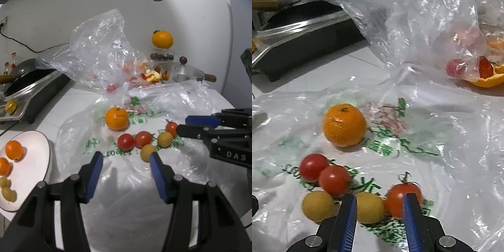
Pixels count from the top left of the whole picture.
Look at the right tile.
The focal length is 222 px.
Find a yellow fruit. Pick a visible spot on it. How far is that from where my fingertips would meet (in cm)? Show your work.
Where the fingertips would meet: at (380, 202), depth ≈ 12.9 cm
Yellow fruit: at (370, 207), depth ≈ 15.3 cm
Ahead = object depth − fingertip depth = 15.3 − 12.9 = 2.4 cm
Right of the fingertips ≈ -0.7 cm
Down from the fingertips ≈ 1.0 cm
Total distance = √(ahead² + right² + down²) = √(2.4² + (-0.7)² + 1.0²) = 2.7 cm
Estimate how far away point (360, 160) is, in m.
0.22
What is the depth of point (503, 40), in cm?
29.8
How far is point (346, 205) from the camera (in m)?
0.11
